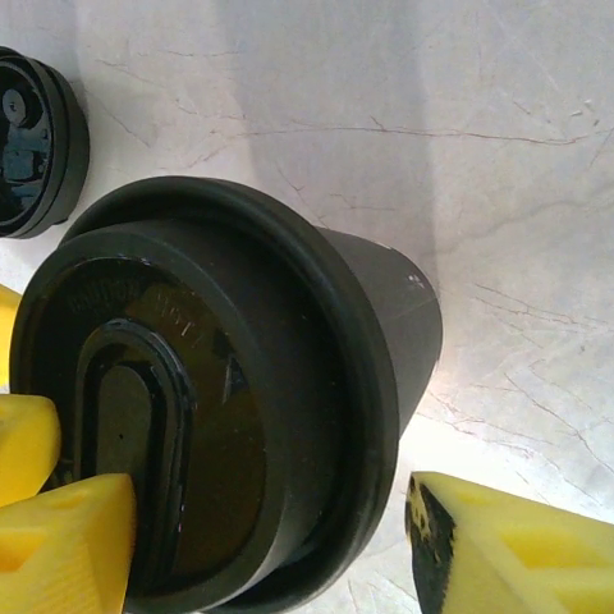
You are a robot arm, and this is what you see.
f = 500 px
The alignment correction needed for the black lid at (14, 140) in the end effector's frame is 133 mm left and 36 mm up.
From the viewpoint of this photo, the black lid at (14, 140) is 262 mm away.
